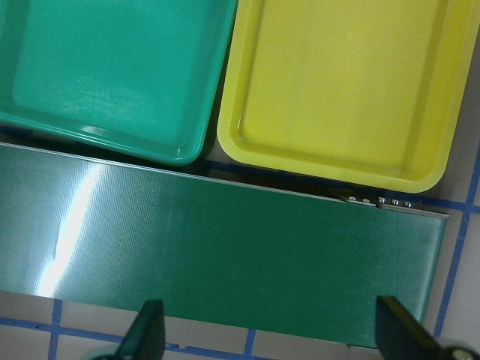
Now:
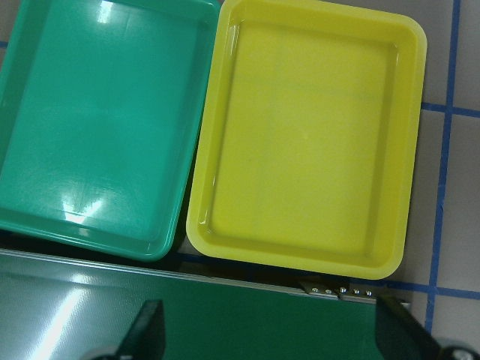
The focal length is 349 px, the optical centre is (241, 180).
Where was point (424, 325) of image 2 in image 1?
[456, 242]
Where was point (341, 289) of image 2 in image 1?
[379, 199]
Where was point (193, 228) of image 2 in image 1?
[225, 131]
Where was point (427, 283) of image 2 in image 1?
[463, 201]
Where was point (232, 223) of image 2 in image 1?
[264, 130]
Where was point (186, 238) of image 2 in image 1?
[216, 143]
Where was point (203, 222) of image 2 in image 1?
[235, 126]
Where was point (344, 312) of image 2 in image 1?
[382, 221]
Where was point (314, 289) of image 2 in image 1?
[351, 198]
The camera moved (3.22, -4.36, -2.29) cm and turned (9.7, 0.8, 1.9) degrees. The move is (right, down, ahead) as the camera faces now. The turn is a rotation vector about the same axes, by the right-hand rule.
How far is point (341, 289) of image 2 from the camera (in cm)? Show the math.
Same point in image 1: (379, 199)
Lens distortion: small
With the camera's turn undone = (379, 199) rotated by (-9.7, -0.8, -1.9) degrees = (378, 254)
Disparity in x = 378 − 341 = 37 px
Pixels from centre = 378 − 241 = 137 px
Depth = (focal length × move right − pixels from centre × move ahead) ÷ disparity = (349 × 3.22 − 137 × (-2.29)) ÷ 37 = (1123.78 − (-313.73)) ÷ 37 = 1437.51 ÷ 37 = 38.9 cm
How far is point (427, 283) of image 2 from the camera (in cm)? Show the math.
Same point in image 1: (463, 201)
Lens distortion: small
With the camera's turn undone = (463, 201) rotated by (-9.7, -0.8, -1.9) degrees = (463, 254)
Disparity in x = 463 − 427 = 36 px
Pixels from centre = 463 − 241 = 222 px
Depth = (focal length × move right − pixels from centre × move ahead) ÷ disparity = (349 × 3.22 − 222 × (-2.29)) ÷ 36 = (1123.78 − (-508.38)) ÷ 36 = 1632.16 ÷ 36 = 45.3 cm
